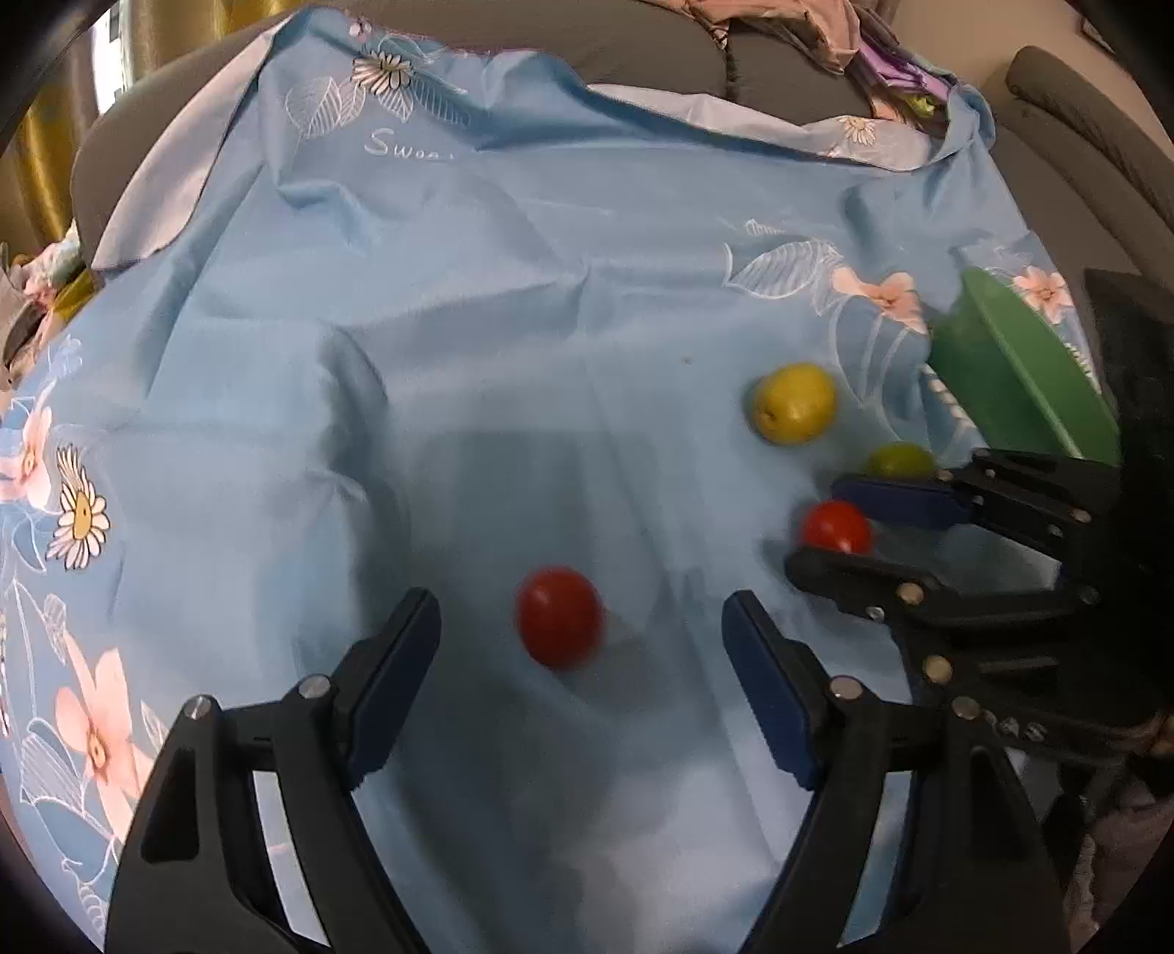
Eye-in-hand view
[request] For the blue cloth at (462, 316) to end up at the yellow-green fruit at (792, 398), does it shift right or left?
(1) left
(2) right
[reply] 2
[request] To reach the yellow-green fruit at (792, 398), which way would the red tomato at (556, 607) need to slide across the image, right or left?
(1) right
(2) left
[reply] 1
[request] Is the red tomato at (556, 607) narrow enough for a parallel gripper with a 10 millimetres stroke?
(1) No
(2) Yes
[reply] 1
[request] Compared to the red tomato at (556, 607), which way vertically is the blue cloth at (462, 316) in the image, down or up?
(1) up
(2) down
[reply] 1
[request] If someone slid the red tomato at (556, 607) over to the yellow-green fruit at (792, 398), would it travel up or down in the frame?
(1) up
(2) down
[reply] 1
